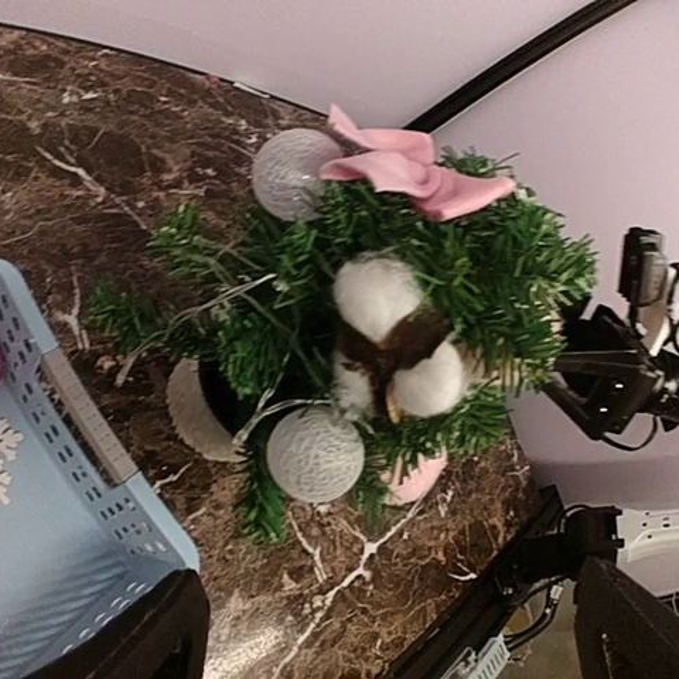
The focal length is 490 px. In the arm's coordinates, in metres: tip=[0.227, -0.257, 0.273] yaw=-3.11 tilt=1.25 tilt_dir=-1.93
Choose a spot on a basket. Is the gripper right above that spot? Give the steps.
Basket: at (43, 566)
Going straight down, the gripper lands at: (77, 601)
Error right in the image ≈ -0.026 m
Error up in the image ≈ 0.016 m
Image right, in the arm's axes = (cos(yaw), sin(yaw)) = (cos(-3.11), sin(-3.11)) = (-1.000, -0.032)
Image up, in the arm's axes = (-sin(yaw), cos(yaw)) = (0.032, -1.000)
Move = error right × image right + error up × image up = -0.026 × (-1.000, -0.032) + 0.016 × (0.032, -1.000) = (0.027, -0.015) m
New position = tip + move = (0.227, -0.257) + (0.027, -0.015) = (0.254, -0.272) m
Length of the move = √(0.027² + (-0.015)²) = 0.031 m
Lined up (within 0.02 m)? 0.031 ≥ 0.02, so no
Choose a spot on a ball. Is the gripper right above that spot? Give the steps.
Ball: at (287, 187)
Going straight down, the gripper lands at: (77, 601)
Error right in the image ≈ -0.011 m (measured parallel to the ground, though from here the point appears right of the landing spot)
Error up in the image ≈ 0.180 m
Image right, in the arm's axes = (cos(yaw), sin(yaw)) = (cos(-3.11), sin(-3.11)) = (-1.000, -0.032)
Image up, in the arm's axes = (-sin(yaw), cos(yaw)) = (0.032, -1.000)
Move = error right × image right + error up × image up = -0.011 × (-1.000, -0.032) + 0.180 × (0.032, -1.000) = (0.017, -0.180) m
New position = tip + move = (0.227, -0.257) + (0.017, -0.180) = (0.244, -0.437) m
Length of the move = √(0.017² + (-0.180)²) = 0.181 m
Lined up (within 0.02 m)? 0.181 ≥ 0.02, so no
